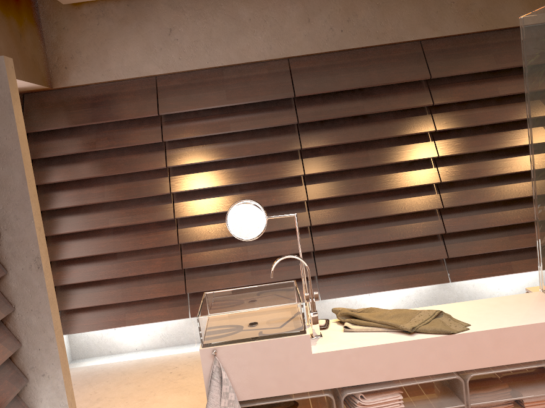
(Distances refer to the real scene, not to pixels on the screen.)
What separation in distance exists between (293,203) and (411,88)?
121 cm

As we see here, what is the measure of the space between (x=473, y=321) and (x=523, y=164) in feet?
7.37

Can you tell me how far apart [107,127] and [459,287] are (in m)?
2.95

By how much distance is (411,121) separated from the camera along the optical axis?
4.03 metres

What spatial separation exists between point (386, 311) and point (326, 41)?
230 cm

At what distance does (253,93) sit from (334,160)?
30.0 inches

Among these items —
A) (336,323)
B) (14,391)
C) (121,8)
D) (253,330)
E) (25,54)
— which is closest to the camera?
(253,330)

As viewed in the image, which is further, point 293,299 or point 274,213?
point 274,213

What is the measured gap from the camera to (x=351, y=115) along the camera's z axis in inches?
156

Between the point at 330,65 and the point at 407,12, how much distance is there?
0.66 meters

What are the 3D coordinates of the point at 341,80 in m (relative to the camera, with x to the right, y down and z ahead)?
(0.50, -0.89, 3.96)

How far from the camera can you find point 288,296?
2430mm

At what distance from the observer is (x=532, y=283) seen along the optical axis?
4348mm

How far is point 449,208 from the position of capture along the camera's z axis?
416 centimetres

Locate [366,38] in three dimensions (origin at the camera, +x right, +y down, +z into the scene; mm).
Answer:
(680, -1195, 3976)

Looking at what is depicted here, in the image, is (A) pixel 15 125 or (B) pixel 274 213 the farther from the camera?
(B) pixel 274 213

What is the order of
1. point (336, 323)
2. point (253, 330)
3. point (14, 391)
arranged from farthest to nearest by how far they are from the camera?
point (14, 391)
point (336, 323)
point (253, 330)

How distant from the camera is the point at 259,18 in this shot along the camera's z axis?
12.9 ft

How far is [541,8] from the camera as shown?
2.17 m

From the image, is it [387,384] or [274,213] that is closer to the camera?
[387,384]

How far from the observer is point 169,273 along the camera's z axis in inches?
162

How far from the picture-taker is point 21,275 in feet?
8.88

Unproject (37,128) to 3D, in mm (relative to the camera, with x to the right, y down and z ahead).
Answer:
(-1676, -537, 3877)
